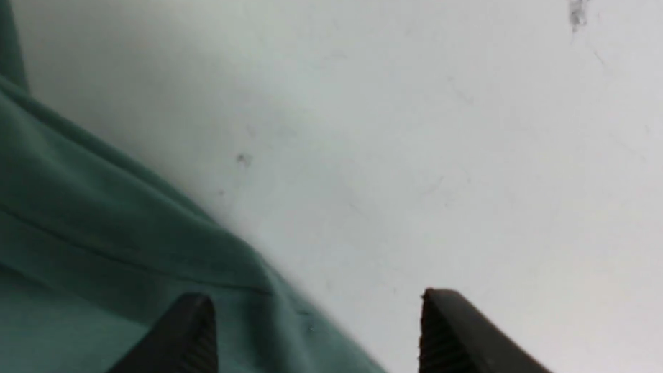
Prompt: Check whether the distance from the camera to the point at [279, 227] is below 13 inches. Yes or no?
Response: Yes

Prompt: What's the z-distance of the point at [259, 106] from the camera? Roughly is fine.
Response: Looks like 7 inches.

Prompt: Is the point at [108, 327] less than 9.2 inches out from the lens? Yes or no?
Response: Yes

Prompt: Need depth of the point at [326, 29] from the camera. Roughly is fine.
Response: I'd estimate 7 inches.

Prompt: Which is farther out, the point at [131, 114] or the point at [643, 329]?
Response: The point at [643, 329] is further.

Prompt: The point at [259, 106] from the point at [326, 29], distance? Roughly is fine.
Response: Approximately 1 inch.

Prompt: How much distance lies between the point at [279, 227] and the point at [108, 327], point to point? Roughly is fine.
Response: Straight line: 2 inches.

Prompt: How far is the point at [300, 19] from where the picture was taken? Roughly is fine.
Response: 7 inches.

